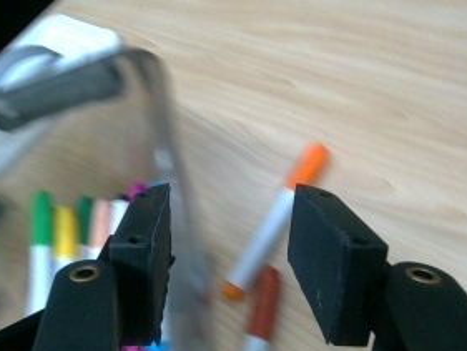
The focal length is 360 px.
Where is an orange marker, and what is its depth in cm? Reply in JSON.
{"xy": [256, 253], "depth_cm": 25.2}
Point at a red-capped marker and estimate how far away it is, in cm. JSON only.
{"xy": [261, 328], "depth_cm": 22.6}
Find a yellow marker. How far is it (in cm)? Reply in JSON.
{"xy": [65, 218], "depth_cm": 28.4}
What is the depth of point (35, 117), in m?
0.249
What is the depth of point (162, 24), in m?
0.434
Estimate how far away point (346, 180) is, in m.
0.271
